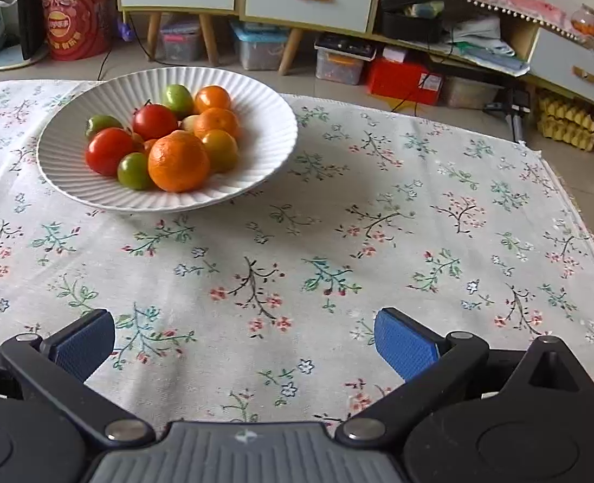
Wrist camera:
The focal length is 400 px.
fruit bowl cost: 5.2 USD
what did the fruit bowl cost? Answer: 5.2 USD
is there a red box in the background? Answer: Yes, on the floor.
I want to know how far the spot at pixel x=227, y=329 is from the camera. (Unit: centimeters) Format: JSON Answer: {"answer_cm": 23.5}
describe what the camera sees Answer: A gripper with blue pads faces a table with a floral cloth and a white ribbed bowl of tomatoes and citrus, with drawers and storage boxes behind.
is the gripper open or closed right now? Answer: The gripper is open, with its two blue pads well apart.
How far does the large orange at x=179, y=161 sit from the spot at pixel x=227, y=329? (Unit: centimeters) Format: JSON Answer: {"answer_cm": 11.0}
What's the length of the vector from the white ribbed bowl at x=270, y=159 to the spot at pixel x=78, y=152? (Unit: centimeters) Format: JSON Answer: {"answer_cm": 15.9}
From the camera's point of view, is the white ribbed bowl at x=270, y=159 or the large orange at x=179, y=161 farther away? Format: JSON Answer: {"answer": "white ribbed bowl"}
